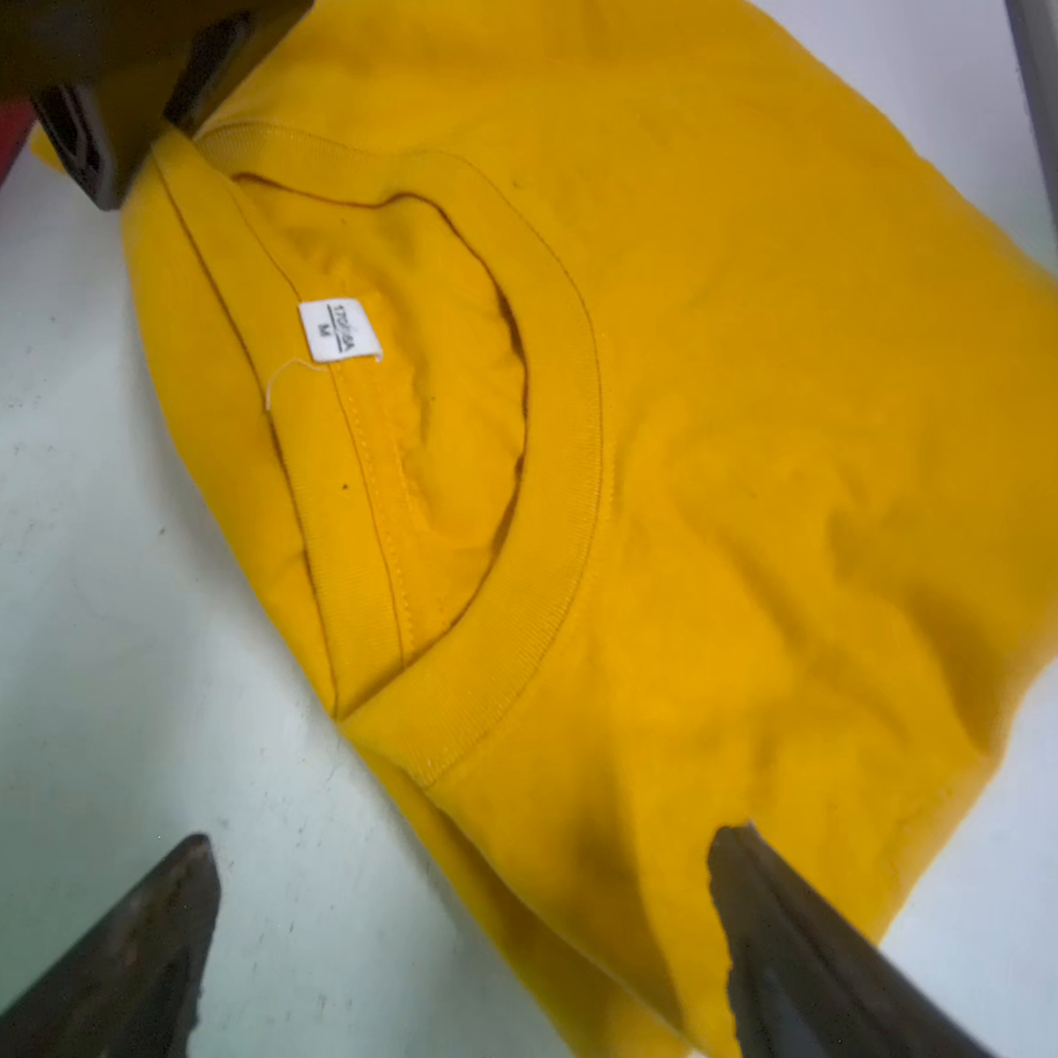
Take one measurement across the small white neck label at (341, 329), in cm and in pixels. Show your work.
Actual span ≈ 1.7 cm
Edge pixels: (305, 331), (373, 329)
Span in the image = √((373 − 305)² + (331 − 329)²) = 68 px
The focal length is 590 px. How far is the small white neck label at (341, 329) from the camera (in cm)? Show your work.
Depth = focal length × actual span ÷ span in the image = 590 × 1.7 ÷ 68 = 14.8 cm
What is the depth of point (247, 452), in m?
0.137
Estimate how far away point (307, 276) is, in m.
0.151
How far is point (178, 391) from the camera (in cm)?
14.0
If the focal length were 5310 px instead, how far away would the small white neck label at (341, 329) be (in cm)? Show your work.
Depth = focal length × actual span ÷ span in the image = 5310 × 1.7 ÷ 68 = 132.8 cm
